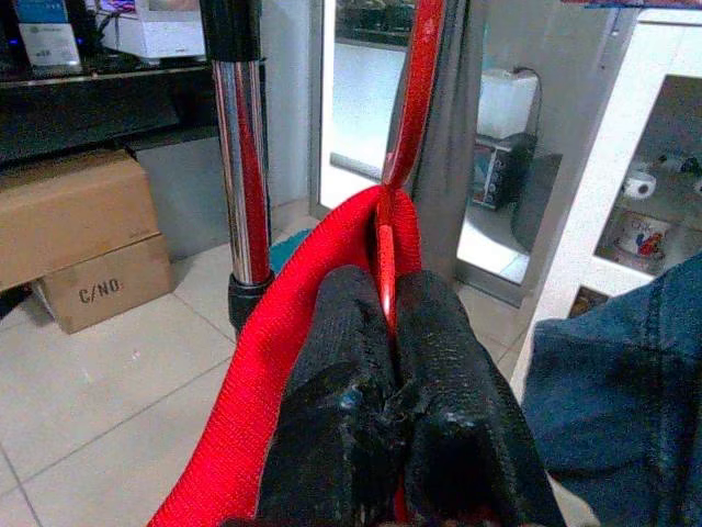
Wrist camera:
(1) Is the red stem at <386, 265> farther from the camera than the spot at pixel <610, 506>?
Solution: No
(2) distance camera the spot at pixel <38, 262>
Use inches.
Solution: 41.9
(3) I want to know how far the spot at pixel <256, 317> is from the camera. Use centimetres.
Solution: 10.1
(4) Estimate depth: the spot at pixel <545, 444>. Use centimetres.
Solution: 31.4
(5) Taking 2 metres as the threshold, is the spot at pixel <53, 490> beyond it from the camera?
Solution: No
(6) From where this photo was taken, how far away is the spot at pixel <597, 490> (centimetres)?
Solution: 29.7
